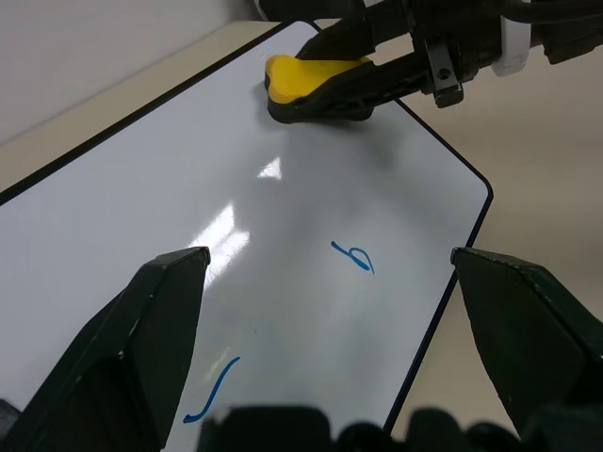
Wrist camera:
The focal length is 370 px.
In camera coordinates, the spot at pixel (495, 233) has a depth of 27 centimeters.
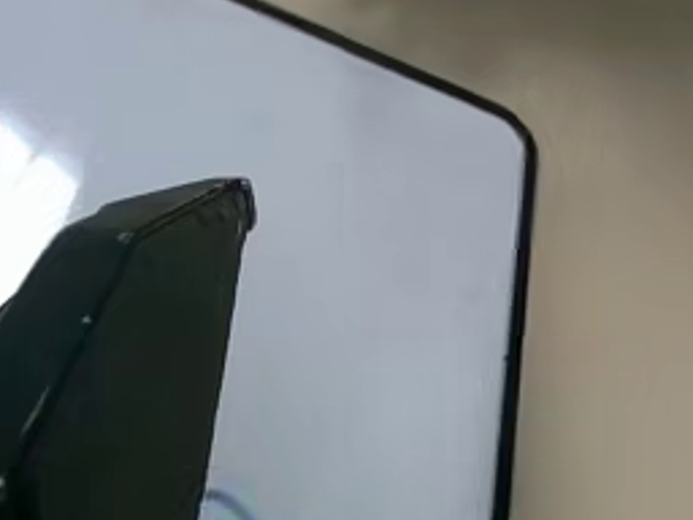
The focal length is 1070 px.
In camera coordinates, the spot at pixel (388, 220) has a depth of 26 centimeters.
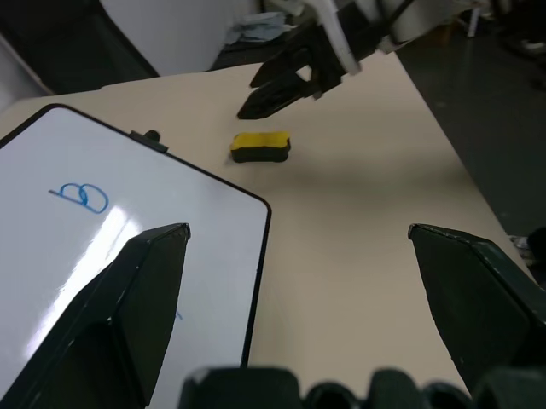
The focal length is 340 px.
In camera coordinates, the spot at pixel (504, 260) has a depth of 7 centimeters.
